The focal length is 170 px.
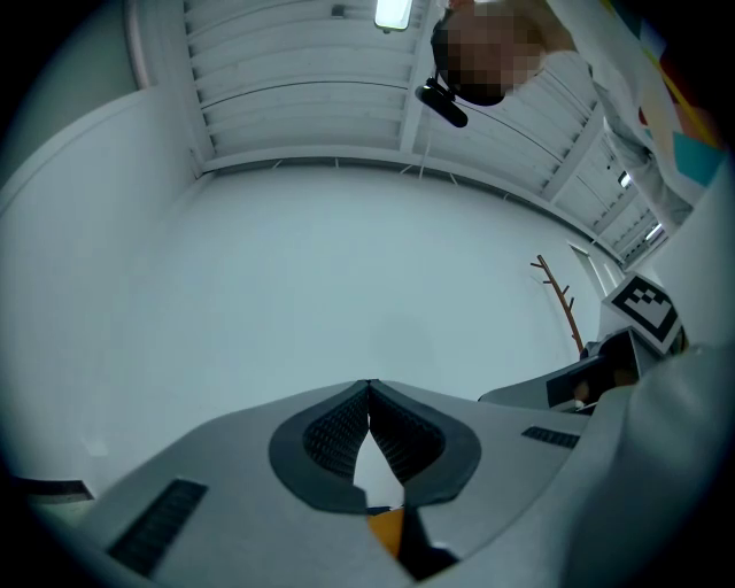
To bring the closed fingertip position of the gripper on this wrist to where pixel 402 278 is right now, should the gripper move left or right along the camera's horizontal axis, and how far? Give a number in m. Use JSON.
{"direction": "right", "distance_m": 0.165}

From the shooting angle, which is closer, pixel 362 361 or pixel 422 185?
pixel 362 361

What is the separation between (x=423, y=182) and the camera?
3.915ft

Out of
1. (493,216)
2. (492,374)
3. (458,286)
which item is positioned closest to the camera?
(492,374)

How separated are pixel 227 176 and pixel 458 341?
7.149 ft

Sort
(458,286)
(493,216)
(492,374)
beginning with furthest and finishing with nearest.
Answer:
(493,216), (458,286), (492,374)

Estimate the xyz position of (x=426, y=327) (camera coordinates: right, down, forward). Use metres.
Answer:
(0.254, 0.138, 0.687)

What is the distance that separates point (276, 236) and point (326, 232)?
0.928ft

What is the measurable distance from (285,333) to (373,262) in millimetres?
504

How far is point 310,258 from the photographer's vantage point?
2.656 feet

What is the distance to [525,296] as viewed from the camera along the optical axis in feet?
2.635

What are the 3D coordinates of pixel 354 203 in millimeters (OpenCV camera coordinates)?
(-66, -552, 977)

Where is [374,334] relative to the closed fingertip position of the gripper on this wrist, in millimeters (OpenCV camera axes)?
(30, 102, 551)

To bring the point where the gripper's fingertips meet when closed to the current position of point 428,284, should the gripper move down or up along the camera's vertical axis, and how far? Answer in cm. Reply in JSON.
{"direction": "up", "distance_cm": 10.3}

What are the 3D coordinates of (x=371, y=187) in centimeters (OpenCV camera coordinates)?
(4.4, -75.1, 109.9)

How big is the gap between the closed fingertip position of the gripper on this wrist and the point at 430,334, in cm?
62.9

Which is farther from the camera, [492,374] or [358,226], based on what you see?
[358,226]

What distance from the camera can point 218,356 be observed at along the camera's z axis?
1.780 ft

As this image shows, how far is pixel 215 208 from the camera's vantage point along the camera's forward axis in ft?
3.194

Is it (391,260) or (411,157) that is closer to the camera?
(391,260)

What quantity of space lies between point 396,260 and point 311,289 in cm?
42.7

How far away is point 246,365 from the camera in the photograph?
546mm

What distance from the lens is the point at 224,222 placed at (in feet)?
2.924

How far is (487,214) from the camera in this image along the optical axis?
1.089m

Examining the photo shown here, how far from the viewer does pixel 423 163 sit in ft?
3.877

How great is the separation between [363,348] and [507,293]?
2.731 ft

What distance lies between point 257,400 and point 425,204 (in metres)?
1.369
